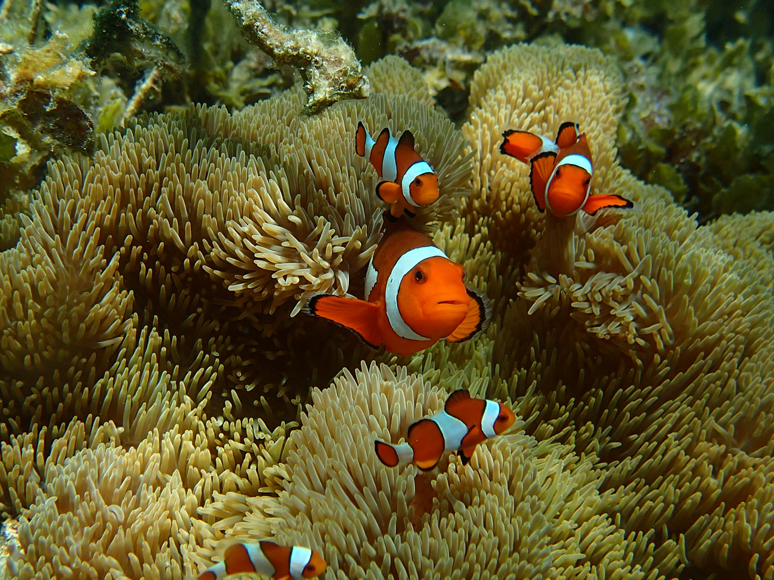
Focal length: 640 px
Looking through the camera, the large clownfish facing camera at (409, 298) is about 0.20 m away.
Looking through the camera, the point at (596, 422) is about 0.25 m away.
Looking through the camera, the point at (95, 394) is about 0.21 m away.
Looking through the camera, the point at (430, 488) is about 0.20 m away.
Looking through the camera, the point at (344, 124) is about 0.26 m away.
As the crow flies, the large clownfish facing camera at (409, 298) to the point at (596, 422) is 0.10 m.
